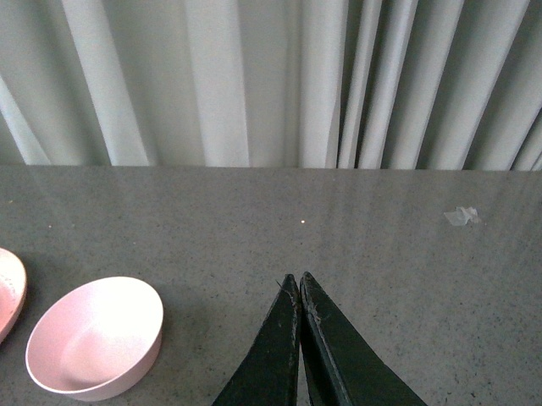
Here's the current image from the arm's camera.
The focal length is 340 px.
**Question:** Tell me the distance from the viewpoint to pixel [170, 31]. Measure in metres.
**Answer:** approximately 0.519 metres

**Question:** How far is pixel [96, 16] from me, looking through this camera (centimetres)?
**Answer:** approximately 47.8 centimetres

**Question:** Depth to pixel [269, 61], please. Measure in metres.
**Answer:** approximately 0.530 metres

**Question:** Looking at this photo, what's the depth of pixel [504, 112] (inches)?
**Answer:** approximately 22.3 inches

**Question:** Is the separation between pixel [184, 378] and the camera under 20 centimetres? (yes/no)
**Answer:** no

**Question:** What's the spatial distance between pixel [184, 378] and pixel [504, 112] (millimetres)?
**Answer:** approximately 629 millimetres

